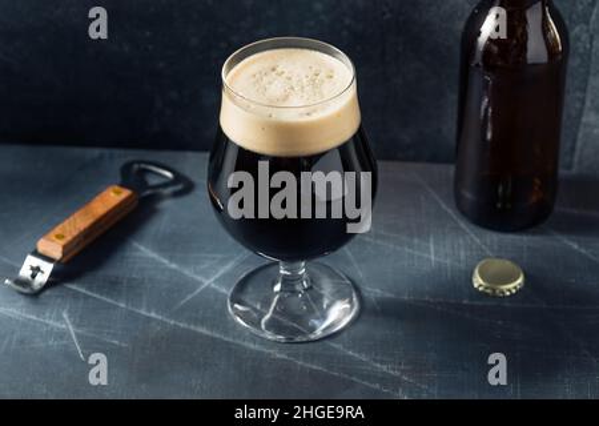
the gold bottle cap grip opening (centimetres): 3
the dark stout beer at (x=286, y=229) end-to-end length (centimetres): 9
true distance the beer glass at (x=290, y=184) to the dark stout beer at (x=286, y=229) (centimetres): 3
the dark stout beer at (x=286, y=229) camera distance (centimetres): 95
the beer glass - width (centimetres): 9
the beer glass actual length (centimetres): 16
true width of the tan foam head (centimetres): 7
